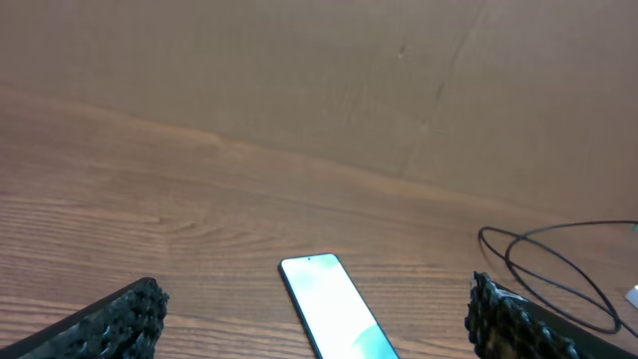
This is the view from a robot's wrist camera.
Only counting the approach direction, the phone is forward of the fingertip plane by 14 cm.
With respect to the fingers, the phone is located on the right.
